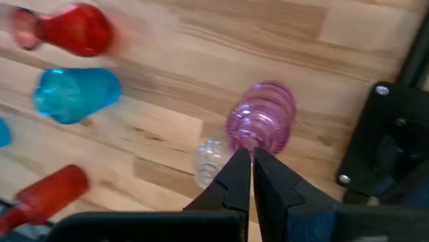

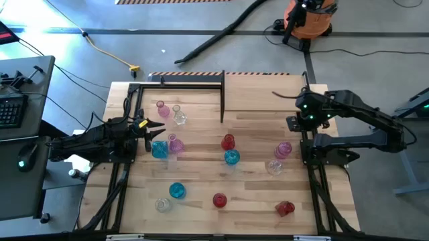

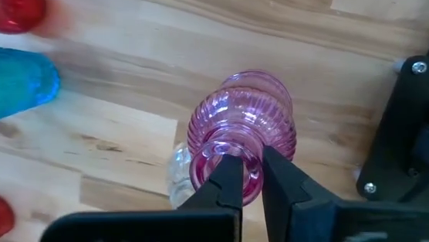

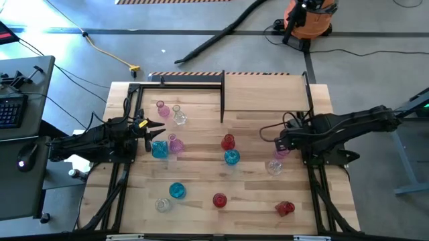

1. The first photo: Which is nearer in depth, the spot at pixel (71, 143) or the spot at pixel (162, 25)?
spot at pixel (162, 25)
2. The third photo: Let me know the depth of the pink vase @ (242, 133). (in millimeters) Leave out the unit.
110
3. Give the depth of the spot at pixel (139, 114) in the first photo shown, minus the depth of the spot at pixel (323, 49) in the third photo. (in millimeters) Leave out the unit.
162
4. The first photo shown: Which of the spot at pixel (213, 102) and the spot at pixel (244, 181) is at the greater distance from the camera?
spot at pixel (213, 102)
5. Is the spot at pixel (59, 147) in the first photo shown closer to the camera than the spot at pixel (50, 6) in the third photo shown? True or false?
false
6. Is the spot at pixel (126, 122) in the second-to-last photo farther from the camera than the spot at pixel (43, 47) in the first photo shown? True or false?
false
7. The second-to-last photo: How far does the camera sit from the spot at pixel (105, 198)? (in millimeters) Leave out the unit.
303
